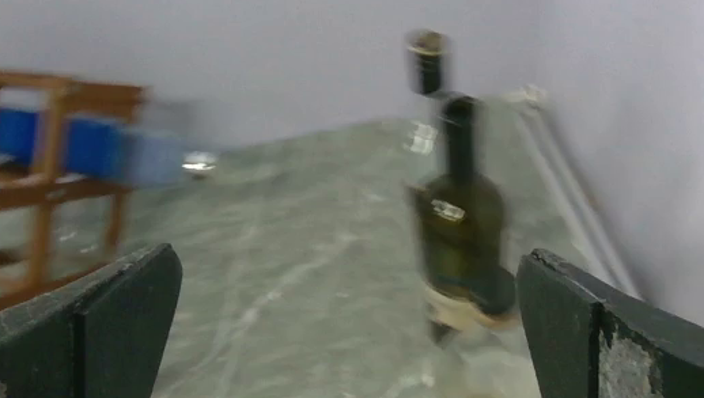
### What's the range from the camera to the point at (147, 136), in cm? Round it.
Looks like 62 centimetres.

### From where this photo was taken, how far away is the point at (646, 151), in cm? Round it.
About 56 centimetres from the camera.

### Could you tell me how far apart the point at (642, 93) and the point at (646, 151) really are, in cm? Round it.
Roughly 6 centimetres.

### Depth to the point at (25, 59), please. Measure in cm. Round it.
The depth is 70 centimetres.

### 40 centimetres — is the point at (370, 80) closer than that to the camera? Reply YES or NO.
NO

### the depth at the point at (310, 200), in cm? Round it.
Close to 74 centimetres.

